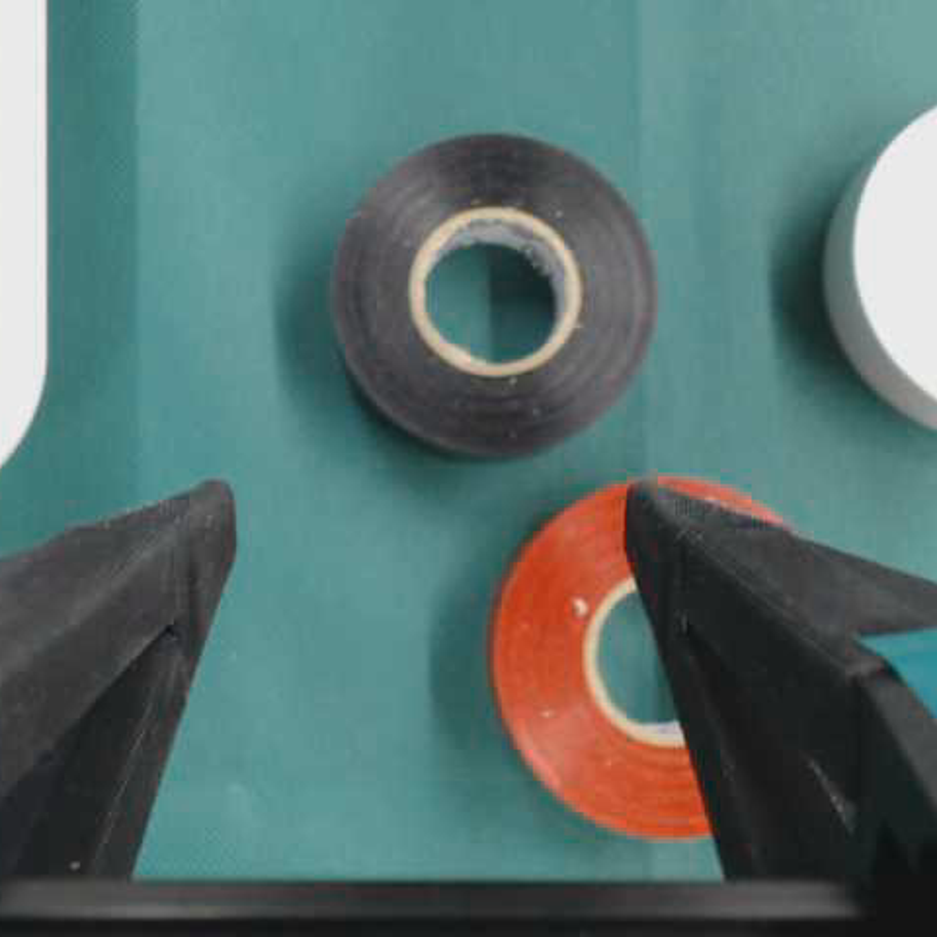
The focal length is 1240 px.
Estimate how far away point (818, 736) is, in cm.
9.8
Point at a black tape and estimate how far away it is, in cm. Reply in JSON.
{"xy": [475, 414], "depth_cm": 26.1}
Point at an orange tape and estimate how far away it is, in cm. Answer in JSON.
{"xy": [623, 772], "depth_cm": 25.4}
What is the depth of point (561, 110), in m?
0.288
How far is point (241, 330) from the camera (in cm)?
27.7
